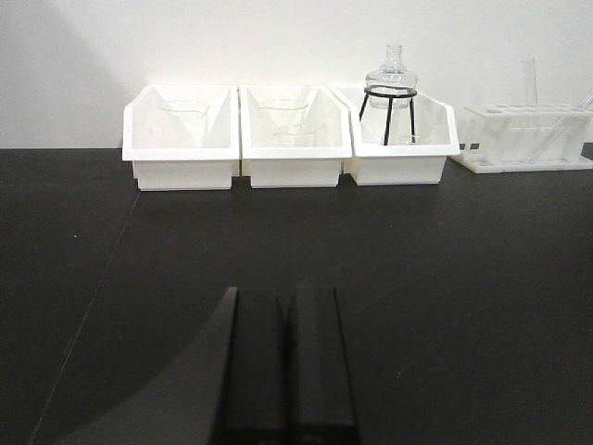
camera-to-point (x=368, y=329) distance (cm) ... 38.7
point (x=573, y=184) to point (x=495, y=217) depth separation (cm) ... 11.4
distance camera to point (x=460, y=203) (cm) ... 63.7
